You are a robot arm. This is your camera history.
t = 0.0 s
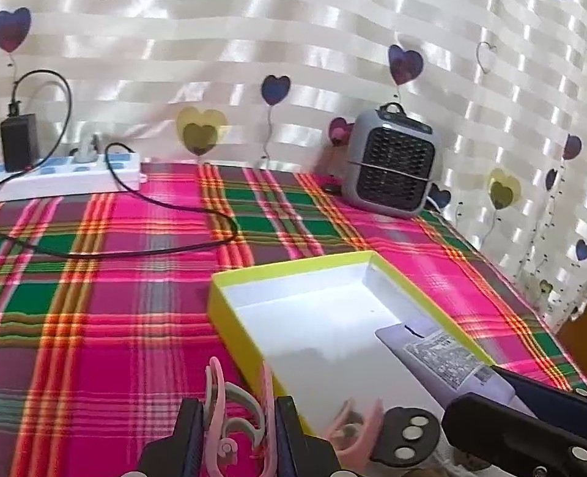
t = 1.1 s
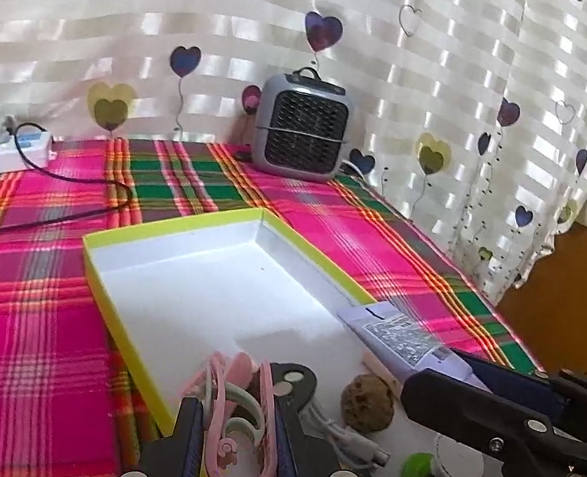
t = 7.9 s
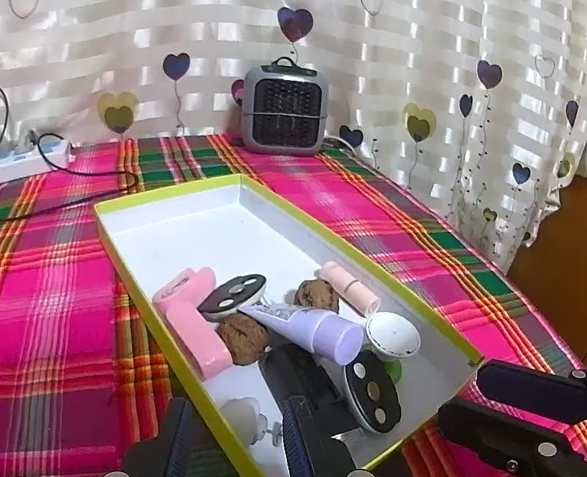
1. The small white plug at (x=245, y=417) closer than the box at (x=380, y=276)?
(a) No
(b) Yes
(b)
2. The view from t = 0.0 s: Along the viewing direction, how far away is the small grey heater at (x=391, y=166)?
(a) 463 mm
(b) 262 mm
(a)
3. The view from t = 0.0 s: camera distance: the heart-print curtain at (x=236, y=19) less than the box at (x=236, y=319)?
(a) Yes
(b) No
(b)
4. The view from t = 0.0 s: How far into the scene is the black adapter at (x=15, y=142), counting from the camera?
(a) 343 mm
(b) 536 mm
(a)
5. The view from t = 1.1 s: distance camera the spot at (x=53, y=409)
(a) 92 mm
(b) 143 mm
(b)
